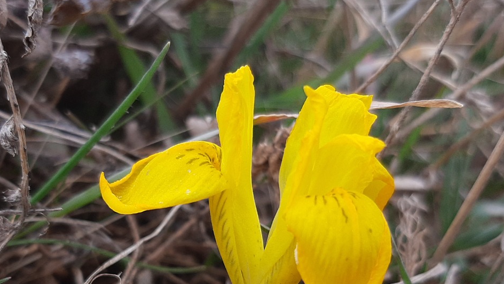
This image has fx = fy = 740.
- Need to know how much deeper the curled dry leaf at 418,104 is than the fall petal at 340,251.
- ~3 cm
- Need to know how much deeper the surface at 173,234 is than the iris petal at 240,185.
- ~6 cm
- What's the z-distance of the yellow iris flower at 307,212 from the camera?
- ~13 cm
